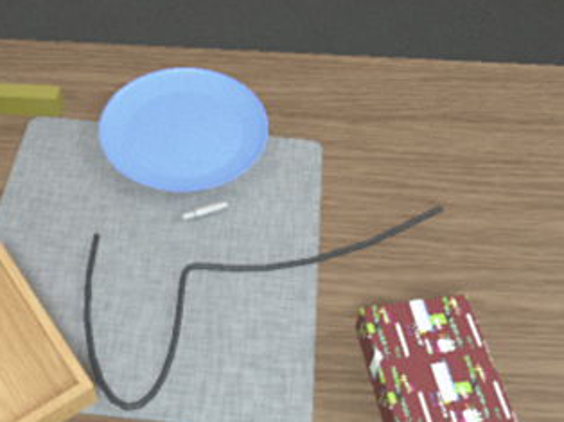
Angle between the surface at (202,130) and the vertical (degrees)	90 degrees
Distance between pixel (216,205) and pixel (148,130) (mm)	114 millimetres
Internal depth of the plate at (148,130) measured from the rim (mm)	9 millimetres
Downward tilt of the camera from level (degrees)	52 degrees
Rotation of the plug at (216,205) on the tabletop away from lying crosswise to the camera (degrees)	23 degrees
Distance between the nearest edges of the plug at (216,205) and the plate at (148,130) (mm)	13 millimetres
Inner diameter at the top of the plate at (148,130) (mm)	153 millimetres
